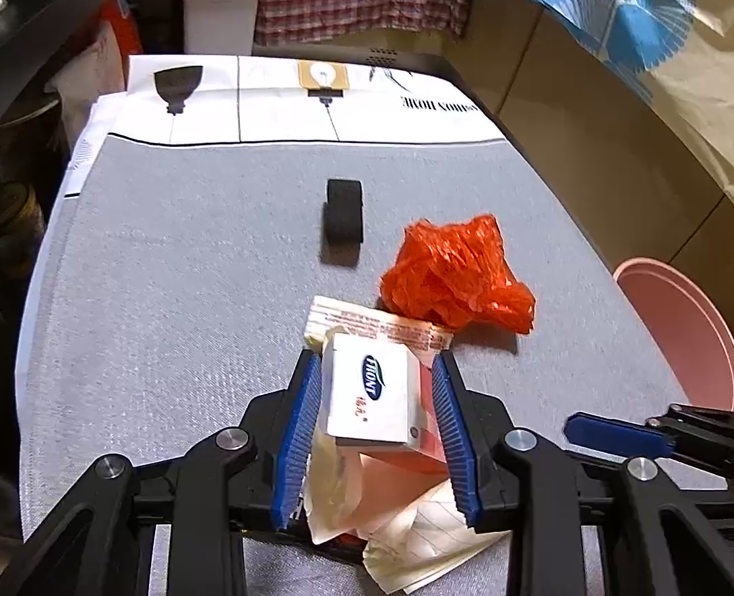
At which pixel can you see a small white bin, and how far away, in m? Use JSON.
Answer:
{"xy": [222, 7], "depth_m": 0.688}

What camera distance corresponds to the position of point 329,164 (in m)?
0.357

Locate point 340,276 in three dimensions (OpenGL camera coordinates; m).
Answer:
(-0.018, 0.015, -0.286)

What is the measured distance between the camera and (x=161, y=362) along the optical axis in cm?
21.6

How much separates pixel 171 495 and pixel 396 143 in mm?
388

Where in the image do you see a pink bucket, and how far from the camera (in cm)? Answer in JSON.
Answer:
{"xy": [689, 338], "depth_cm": 45.3}

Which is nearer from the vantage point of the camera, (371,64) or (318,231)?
(318,231)

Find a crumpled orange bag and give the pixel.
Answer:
[456, 277]

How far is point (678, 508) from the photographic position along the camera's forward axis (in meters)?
0.053

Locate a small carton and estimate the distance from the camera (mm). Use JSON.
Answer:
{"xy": [372, 398], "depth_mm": 121}

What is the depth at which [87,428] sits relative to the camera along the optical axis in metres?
0.177

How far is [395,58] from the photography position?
3.827 feet

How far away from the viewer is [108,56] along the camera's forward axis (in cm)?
44.3

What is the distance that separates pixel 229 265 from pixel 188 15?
760 mm

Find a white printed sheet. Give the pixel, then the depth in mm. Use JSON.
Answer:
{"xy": [271, 102], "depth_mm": 390}

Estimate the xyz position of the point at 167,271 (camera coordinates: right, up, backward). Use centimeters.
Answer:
(-13.1, 1.5, -25.1)

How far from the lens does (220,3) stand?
675 millimetres

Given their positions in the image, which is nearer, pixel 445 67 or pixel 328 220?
pixel 328 220

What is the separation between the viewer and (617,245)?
676 mm

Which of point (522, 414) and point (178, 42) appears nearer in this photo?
point (522, 414)

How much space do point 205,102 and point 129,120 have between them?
8.3 cm

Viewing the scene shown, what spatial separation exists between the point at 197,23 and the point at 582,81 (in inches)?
32.46
